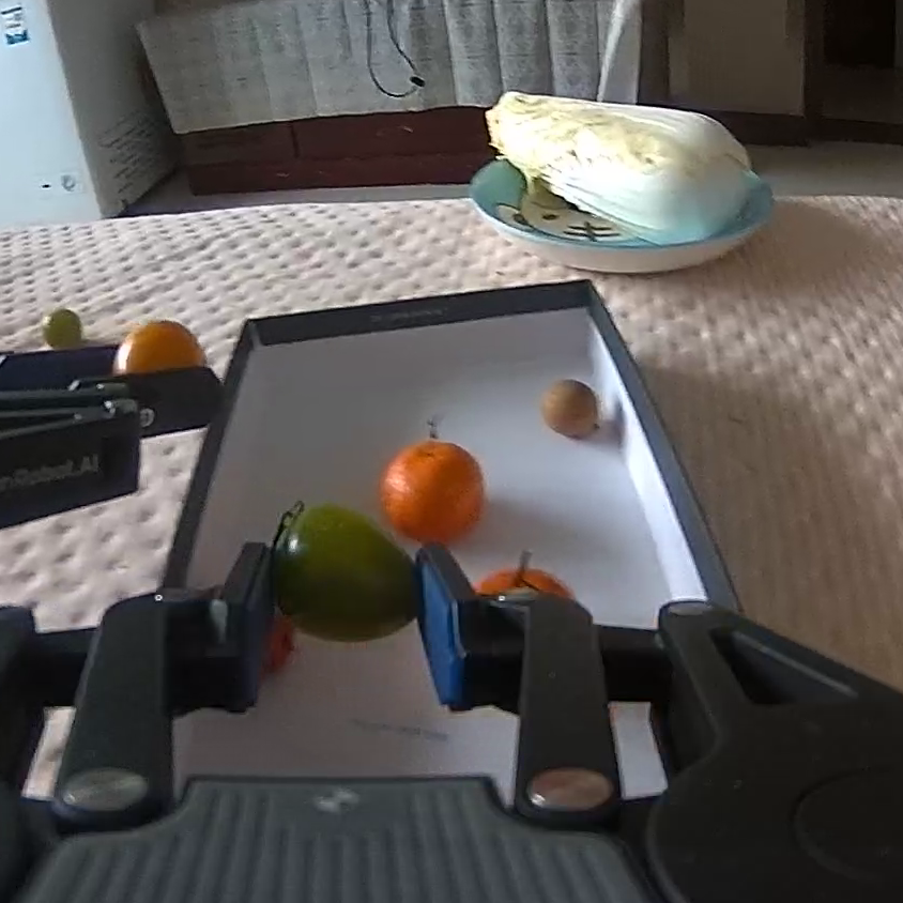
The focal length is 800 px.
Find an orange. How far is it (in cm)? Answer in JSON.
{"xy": [164, 343], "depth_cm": 25.0}
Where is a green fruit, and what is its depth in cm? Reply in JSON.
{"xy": [341, 580], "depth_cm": 13.1}
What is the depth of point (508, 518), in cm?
30.1
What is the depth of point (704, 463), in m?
0.31
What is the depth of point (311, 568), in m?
0.13
